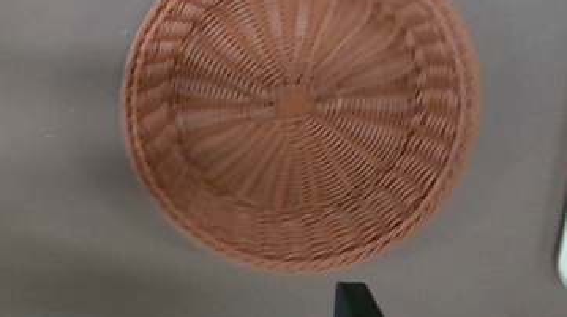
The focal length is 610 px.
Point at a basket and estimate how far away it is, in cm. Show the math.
Pixel: (304, 79)
Edge pixels: (123, 100), (479, 100)
Size in pixels = 479 - 123 = 356 px
Real size: about 29.0 cm
Distance from the camera = focal length * real size / size in pixels = 610 * 29.0 / 356 = 49.7 cm
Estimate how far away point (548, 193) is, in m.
0.565
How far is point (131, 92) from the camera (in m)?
0.511
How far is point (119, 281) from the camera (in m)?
0.613
